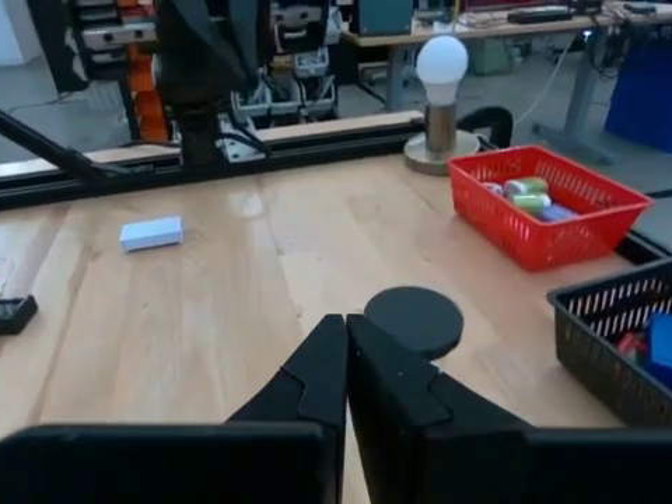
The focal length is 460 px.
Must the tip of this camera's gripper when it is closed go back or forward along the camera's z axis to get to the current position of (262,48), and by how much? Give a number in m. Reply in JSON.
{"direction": "forward", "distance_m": 0.212}

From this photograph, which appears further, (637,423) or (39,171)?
(39,171)

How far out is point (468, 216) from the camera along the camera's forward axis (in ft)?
1.563

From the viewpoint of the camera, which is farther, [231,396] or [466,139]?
[466,139]

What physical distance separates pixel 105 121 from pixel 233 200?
10.395ft

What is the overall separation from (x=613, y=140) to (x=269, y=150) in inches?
119.03

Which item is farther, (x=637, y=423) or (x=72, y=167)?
(x=72, y=167)

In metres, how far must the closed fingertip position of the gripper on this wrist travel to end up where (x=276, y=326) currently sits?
0.256

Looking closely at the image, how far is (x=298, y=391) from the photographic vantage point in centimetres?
6.7

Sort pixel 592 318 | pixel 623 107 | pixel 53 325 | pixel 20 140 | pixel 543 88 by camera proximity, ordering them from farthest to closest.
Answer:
1. pixel 543 88
2. pixel 623 107
3. pixel 20 140
4. pixel 53 325
5. pixel 592 318

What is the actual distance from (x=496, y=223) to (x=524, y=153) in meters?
0.122

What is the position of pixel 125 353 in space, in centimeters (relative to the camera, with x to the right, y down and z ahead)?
(-16.1, 7.7, 33.3)

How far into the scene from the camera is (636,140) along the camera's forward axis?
2.921m

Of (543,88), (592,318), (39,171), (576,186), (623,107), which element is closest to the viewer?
(592,318)

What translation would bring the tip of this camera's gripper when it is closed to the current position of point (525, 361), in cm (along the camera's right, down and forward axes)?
(13.0, 5.8, 21.7)

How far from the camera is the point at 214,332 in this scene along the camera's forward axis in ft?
1.154

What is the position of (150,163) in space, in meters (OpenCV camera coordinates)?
(-0.252, -0.121, 0.597)

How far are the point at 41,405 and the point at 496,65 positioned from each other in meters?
4.358

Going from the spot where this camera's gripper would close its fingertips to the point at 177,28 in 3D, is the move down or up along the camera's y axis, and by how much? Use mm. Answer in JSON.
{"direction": "up", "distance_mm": 167}

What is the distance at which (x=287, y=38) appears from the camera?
352 millimetres

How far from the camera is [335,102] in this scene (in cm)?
219.6

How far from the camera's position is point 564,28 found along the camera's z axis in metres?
2.165

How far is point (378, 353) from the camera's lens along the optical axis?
0.271ft

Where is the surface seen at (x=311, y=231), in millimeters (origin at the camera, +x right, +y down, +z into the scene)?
(-27, -21, 481)

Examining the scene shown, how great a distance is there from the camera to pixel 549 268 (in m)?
0.417

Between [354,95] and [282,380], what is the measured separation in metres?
3.832

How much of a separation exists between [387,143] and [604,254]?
0.322m
